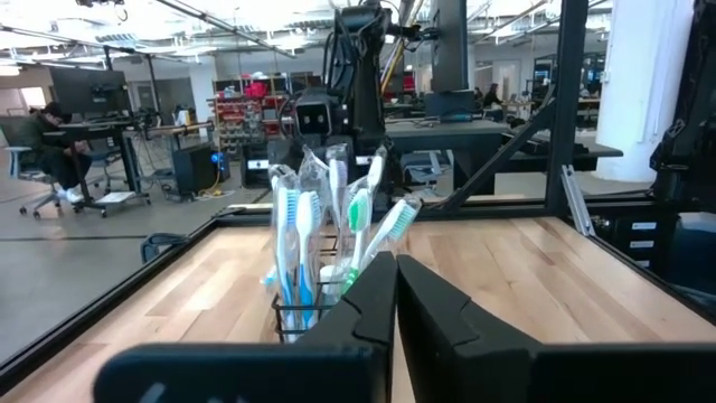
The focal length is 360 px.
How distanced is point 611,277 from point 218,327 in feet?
1.702

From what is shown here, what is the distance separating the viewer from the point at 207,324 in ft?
1.417

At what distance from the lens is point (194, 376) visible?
0.115ft

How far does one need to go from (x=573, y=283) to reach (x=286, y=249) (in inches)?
15.94

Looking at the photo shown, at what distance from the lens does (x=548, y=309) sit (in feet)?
1.412

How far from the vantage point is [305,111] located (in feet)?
1.484

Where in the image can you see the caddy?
[293,311]

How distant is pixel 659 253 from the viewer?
0.734 metres

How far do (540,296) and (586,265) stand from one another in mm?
124

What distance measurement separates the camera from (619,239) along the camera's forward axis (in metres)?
0.729

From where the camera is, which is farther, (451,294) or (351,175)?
(351,175)

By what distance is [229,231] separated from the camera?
28.65 inches

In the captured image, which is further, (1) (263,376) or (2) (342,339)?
(2) (342,339)

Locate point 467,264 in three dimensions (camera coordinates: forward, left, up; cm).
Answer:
(54.7, -16.0, -9.0)

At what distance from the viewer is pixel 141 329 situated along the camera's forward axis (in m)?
0.425

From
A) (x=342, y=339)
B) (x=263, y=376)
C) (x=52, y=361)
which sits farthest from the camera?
(x=52, y=361)

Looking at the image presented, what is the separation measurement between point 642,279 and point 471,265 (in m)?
0.224

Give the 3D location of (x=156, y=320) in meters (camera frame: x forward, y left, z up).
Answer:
(0.441, 0.252, -0.142)
